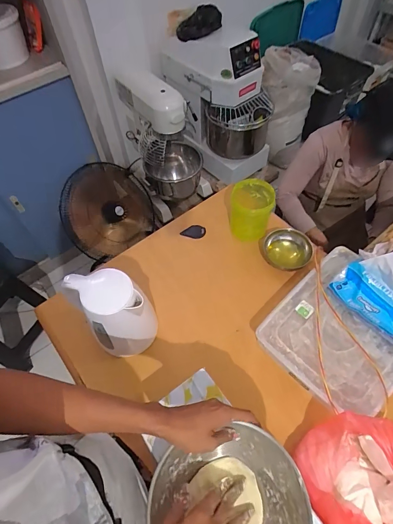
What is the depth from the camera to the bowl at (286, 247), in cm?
87.2
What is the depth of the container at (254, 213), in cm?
90.0
